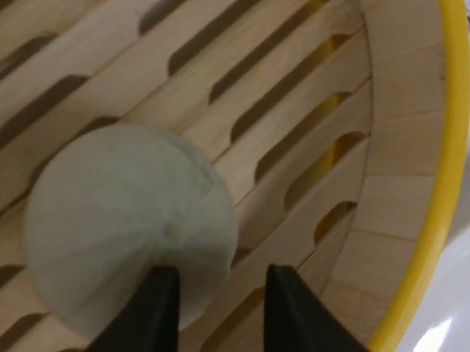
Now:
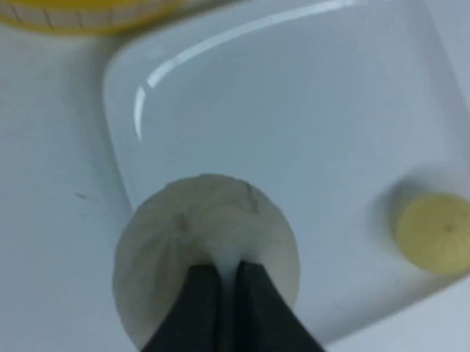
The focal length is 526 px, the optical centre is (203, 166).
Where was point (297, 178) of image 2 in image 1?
out of view
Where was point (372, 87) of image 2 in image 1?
out of view
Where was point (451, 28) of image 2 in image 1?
out of view
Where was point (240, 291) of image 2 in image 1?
on the gripper
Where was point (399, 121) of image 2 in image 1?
out of view
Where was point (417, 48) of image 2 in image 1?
out of view
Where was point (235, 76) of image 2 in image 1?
out of view
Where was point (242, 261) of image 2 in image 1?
on the gripper
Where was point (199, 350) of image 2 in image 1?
on the gripper
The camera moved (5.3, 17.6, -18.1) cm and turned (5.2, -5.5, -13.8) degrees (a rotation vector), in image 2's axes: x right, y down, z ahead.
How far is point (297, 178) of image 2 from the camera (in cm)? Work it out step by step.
Match in image 1: out of view, so can't triangulate
Estimated depth ≈ 36.0 cm
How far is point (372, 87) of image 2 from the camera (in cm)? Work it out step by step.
Match in image 1: out of view, so can't triangulate
Estimated depth ≈ 37.6 cm
